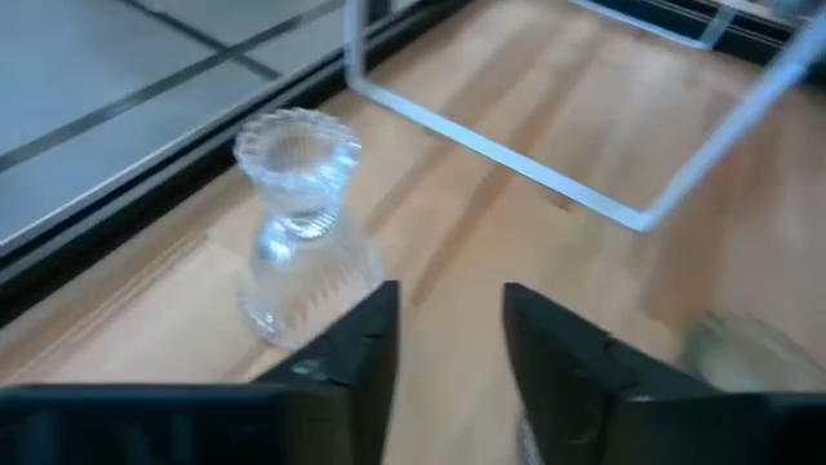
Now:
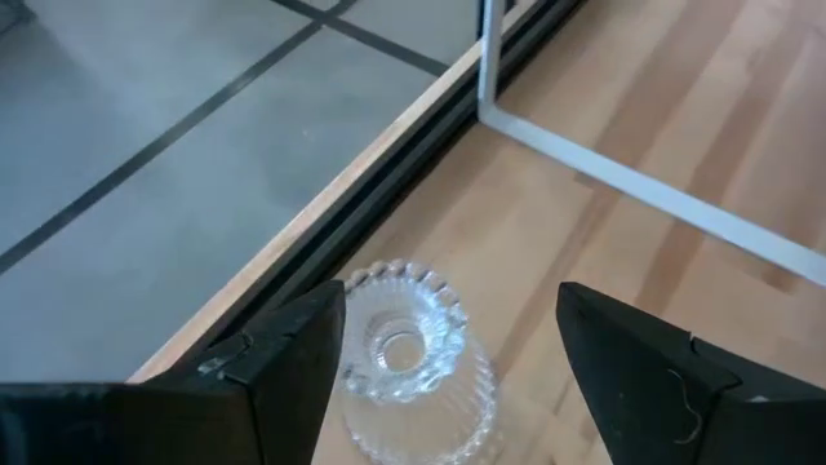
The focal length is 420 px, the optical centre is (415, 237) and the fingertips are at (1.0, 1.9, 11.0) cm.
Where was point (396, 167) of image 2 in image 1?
[267, 107]
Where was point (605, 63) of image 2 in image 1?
[454, 62]
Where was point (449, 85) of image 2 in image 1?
[320, 58]
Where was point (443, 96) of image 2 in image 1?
[313, 64]
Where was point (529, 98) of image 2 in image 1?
[392, 77]
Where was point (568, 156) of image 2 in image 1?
[420, 118]
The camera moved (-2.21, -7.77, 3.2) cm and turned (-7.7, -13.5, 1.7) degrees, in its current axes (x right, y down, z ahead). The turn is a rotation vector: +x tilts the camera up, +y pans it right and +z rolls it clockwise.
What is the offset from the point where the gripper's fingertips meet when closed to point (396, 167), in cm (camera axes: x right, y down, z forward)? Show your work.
Same point in image 1: (267, 107)
Lens distortion: small
With the camera's turn undone = (267, 107) rotated by (7.7, 13.5, -1.7) degrees = (363, 54)
Shift in y = 54 - 167 = -113 px
Pixels from centre = 54 - 237 = -183 px
Depth = (focal length * move down - pixels from centre * move ahead) / shift = (420 * (-7.77) - (-183) * 3.2) / (-113) = (-3263.4 - (-585.6)) / (-113) = -2677.8 / (-113) = 23.7 cm
Right of the camera = (x - centre x) * depth / focal length = (396 - 415) * 23.7 / 420 = -1.1 cm
Down from the camera = (y - centre y) * depth / focal length = (167 - 237) * 23.7 / 420 = -4.0 cm
From the fingertips = (right, down, depth) - fingertips = (-1.1, -4.0, 23.7) - (1.0, 1.9, 11.0) = (-2.1, -5.9, 12.7) cm
If I closed now, would that point be between the fingertips? no
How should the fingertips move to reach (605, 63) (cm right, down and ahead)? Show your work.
Same point in image 1: (454, 62)
Lens distortion: small
With the camera's turn undone = (454, 62) rotated by (7.7, 13.5, -1.7) degrees = (558, -23)
Shift in y = -23 - 63 = -86 px
Pixels from centre = -23 - 237 = -260 px
Depth = (focal length * move down - pixels from centre * move ahead) / shift = (420 * (-7.77) - (-260) * 3.2) / (-86) = (-3263.4 - (-832)) / (-86) = -2431.4 / (-86) = 28.3 cm
Right of the camera ~ 13.0 cm
Down from the camera ~ -11.8 cm
From the fingertips = (right, down, depth) - fingertips = (13.0, -11.8, 28.3) - (1.0, 1.9, 11.0) = (12.0, -13.7, 17.3) cm
If I closed now, would that point be between the fingertips? no
